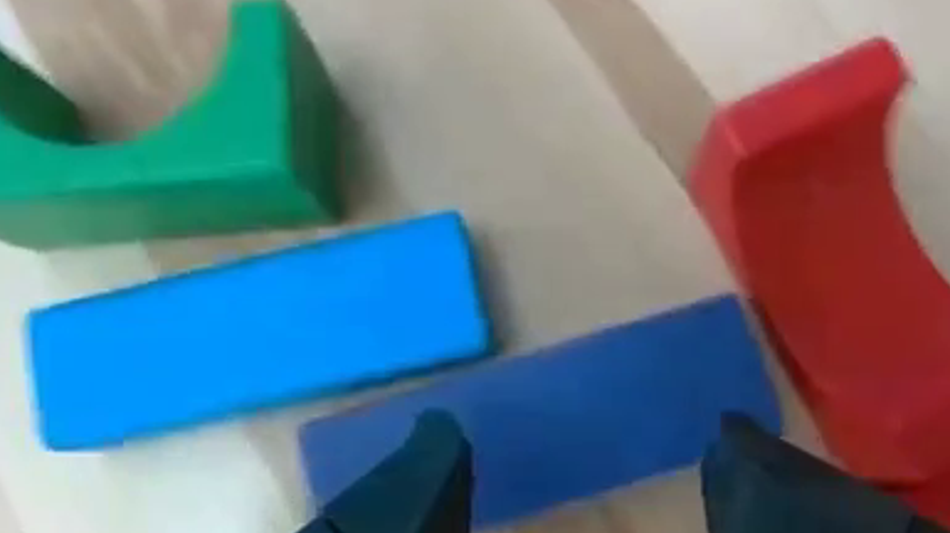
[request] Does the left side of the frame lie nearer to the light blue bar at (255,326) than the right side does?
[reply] yes
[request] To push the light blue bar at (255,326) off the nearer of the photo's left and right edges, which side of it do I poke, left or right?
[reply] right
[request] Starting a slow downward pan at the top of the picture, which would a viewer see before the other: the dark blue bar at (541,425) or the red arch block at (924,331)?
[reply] the red arch block
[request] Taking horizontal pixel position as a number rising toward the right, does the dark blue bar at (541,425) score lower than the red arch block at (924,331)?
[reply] yes
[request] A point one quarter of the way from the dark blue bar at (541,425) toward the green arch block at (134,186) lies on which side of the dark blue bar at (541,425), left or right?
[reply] left
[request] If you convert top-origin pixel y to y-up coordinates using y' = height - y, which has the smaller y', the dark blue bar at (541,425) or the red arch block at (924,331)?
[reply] the dark blue bar
